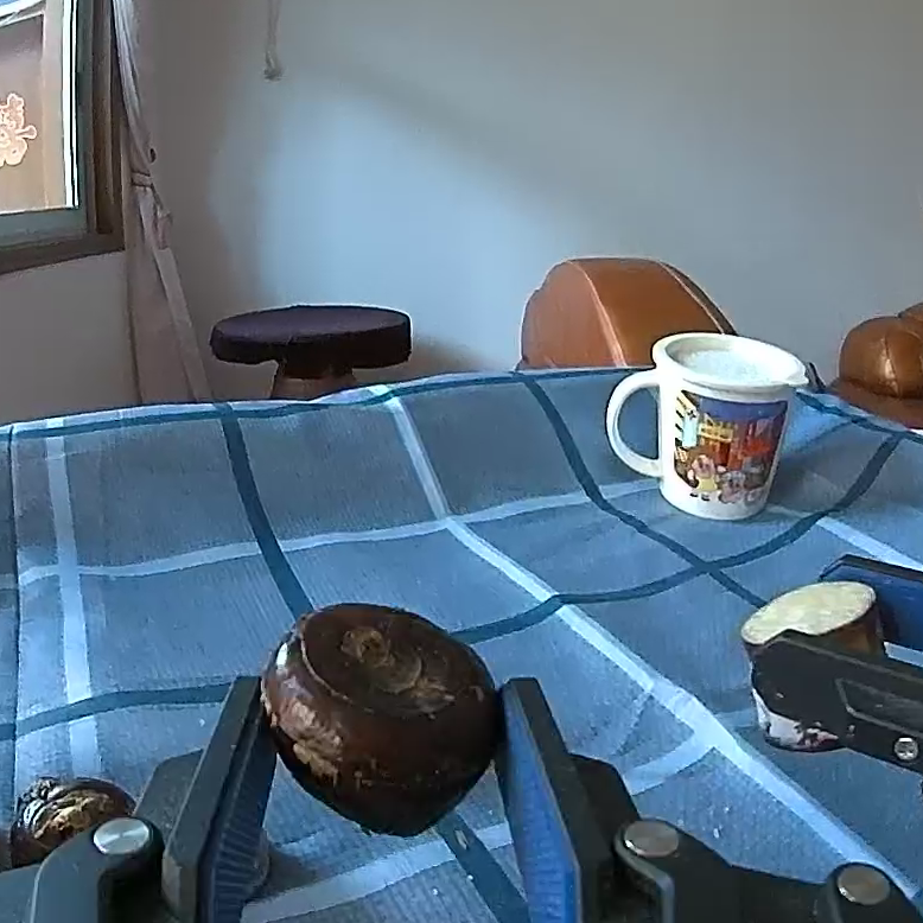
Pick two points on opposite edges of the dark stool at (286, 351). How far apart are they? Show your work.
Actual size ≈ 59.1 cm
Endpoints: (211, 351), (409, 351)
Size in the image = 409 - 211 = 198 px
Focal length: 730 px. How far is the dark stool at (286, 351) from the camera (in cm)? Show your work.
Depth = focal length · actual size / size in the image = 730 · 59.1 / 198 = 217.9 cm
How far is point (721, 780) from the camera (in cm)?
21.7
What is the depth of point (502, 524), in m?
0.410
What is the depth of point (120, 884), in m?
0.070
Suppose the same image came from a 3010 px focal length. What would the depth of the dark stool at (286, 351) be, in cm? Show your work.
Depth = focal length · actual size / size in the image = 3010 · 59.1 / 198 = 898.4 cm
